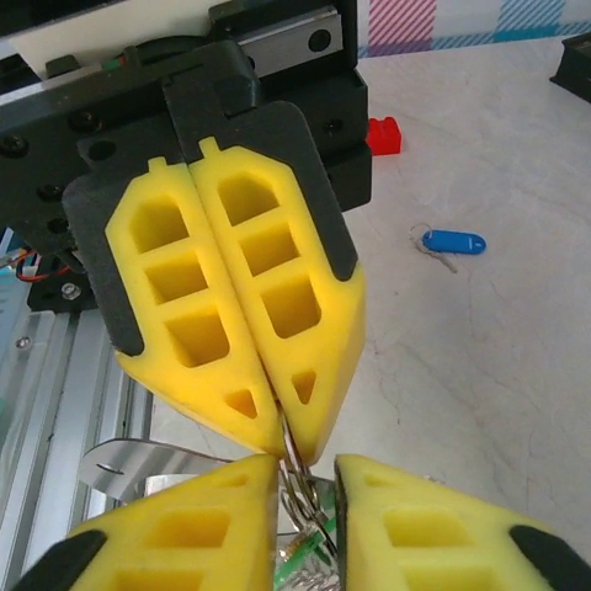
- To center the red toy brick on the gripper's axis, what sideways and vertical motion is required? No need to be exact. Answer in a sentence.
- In the plane at right angles to the fingers, the tool must move to align with the red toy brick by 8 centimetres to the right and 0 centimetres up.
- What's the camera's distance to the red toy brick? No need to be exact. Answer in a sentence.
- The red toy brick has a depth from the camera of 46 centimetres.
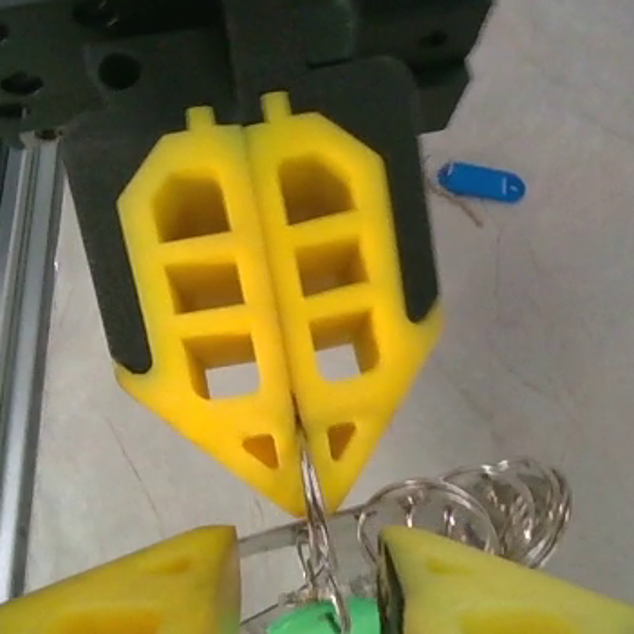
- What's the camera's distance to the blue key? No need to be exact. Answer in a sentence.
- The blue key has a depth from the camera of 39 centimetres.
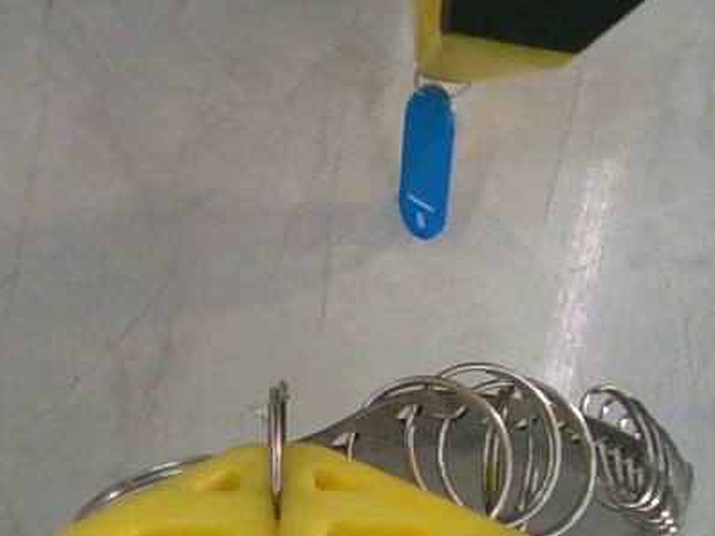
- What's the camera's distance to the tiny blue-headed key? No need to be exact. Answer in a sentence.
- The tiny blue-headed key has a depth from the camera of 22 centimetres.
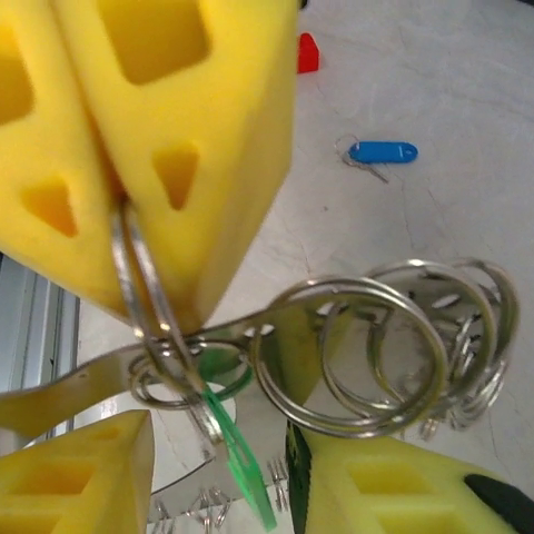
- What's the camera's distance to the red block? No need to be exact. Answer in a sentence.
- The red block has a depth from the camera of 40 centimetres.
